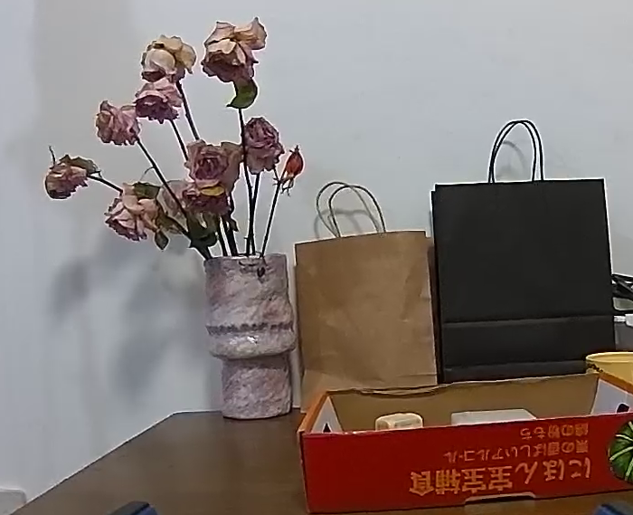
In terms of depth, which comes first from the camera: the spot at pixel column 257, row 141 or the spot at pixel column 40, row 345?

The spot at pixel column 257, row 141.

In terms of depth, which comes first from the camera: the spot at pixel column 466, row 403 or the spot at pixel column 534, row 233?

The spot at pixel column 466, row 403.

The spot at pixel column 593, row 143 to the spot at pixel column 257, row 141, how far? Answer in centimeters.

About 54.1 centimetres.

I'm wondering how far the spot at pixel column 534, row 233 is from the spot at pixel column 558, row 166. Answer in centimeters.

About 17.0 centimetres.

